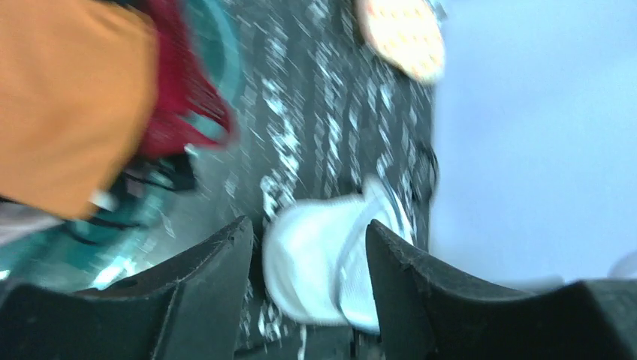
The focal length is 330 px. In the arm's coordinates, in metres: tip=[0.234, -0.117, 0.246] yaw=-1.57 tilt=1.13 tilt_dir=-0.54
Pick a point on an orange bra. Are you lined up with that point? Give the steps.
Orange bra: pixel (78, 46)
Where the gripper would land if it went straight down: (160, 206)
Error right in the image ≈ -0.062 m
Error up in the image ≈ 0.097 m
Image right, in the arm's axes = (cos(yaw), sin(yaw)) = (cos(-1.57), sin(-1.57)) = (0.001, -1.000)
Image up, in the arm's axes = (-sin(yaw), cos(yaw)) = (1.000, 0.001)
Move = error right × image right + error up × image up = -0.062 × (0.001, -1.000) + 0.097 × (1.000, 0.001) = (0.097, 0.062) m
Target = tip + move = (0.234, -0.117) + (0.097, 0.062) = (0.331, -0.055) m
Distance to move = √(0.097² + 0.062²) = 0.115 m
Lined up (within 0.02 m)? 0.115 ≥ 0.02, so no
